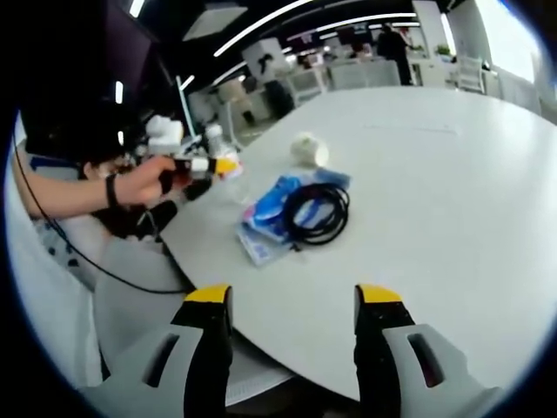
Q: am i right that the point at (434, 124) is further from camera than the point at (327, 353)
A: Yes.
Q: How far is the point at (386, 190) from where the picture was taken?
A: Around 27.6 cm.
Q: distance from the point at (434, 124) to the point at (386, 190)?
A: I get 32.2 cm.
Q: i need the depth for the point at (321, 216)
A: The point at (321, 216) sits about 28.3 cm away.
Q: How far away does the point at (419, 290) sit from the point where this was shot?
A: Looks like 15.0 cm.
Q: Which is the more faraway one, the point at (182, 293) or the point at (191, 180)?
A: The point at (191, 180).
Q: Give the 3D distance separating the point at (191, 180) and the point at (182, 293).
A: 23.0 cm
